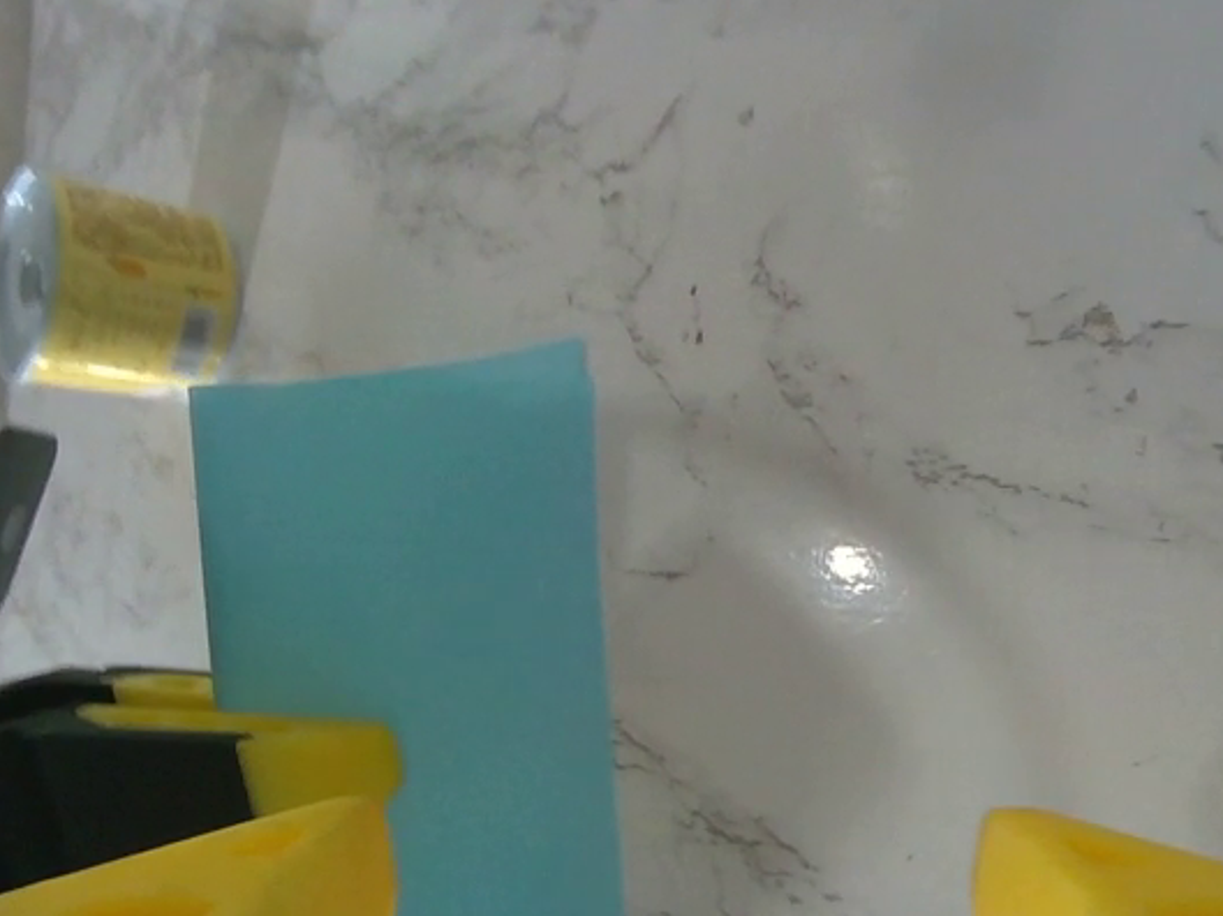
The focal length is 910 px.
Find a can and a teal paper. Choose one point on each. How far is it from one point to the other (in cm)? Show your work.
Can: pixel (112, 283), depth: about 30.8 cm
Teal paper: pixel (398, 523), depth: about 20.5 cm
Difference in the image plane: about 15.3 cm
Depth difference = 30.8 - 20.5 = 10.3 cm
Straight-line distance = sqrt(difference in the image plane^2 + depth difference^2) = sqrt(15.3^2 + 10.3^2) = 18.4 cm
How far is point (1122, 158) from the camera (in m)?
0.13
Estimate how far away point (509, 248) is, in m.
0.23
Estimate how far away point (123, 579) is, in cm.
41.2
